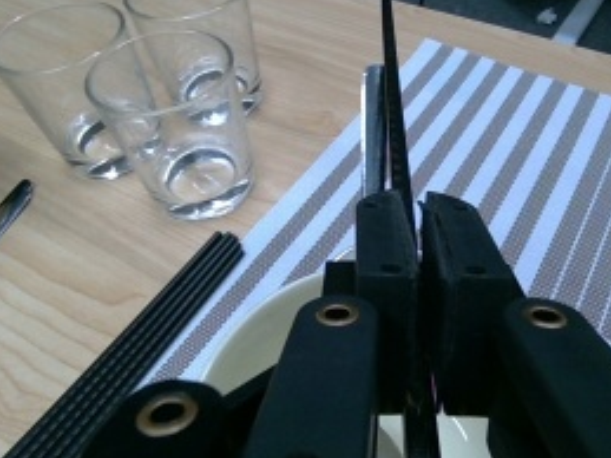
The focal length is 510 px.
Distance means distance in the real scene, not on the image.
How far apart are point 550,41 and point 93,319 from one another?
1.229 feet

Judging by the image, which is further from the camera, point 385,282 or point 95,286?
point 95,286

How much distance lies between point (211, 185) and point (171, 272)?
0.052 meters

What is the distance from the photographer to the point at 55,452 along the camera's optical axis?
23.7 centimetres

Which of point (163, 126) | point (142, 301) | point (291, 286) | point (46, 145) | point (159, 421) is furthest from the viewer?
point (46, 145)

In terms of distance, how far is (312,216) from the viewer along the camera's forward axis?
0.991 ft

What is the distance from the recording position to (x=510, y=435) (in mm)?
69

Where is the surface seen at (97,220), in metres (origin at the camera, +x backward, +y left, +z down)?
(-0.323, 0.122, -0.005)

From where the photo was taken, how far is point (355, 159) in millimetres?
327

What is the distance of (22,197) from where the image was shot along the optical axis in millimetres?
341

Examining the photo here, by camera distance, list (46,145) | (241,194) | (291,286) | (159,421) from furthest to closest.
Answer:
(46,145) > (241,194) > (291,286) > (159,421)

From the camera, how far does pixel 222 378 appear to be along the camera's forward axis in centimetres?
18.1

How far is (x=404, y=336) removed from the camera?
0.079 metres

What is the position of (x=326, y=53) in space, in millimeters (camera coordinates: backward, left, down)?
(-405, -18, -139)

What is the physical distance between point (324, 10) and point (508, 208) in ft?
0.856

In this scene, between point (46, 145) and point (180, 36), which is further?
point (46, 145)

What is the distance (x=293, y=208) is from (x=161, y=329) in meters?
0.098

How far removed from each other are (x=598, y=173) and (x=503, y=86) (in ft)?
0.326

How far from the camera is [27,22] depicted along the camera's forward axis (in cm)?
31.8

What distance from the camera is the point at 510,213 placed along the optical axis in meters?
0.284

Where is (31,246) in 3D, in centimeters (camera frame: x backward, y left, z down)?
(-31.6, 15.6, 1.0)

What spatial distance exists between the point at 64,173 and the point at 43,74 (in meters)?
0.088

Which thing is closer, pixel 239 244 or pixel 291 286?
pixel 291 286
